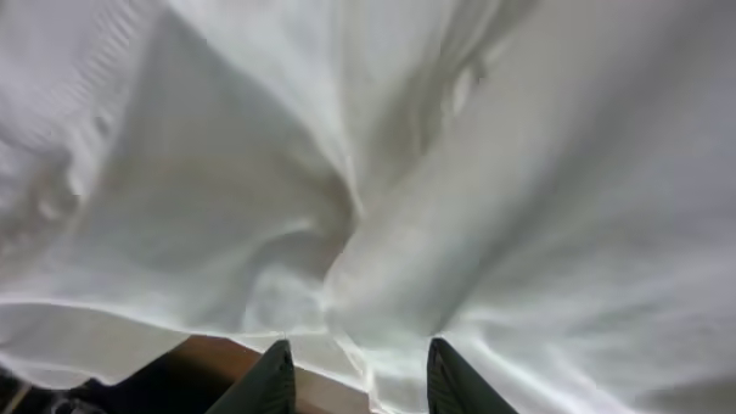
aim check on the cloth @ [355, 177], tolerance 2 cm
no
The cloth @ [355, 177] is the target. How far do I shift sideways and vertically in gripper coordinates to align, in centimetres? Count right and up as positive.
[-0.1, 3.9]
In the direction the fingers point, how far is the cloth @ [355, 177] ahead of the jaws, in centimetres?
2.1
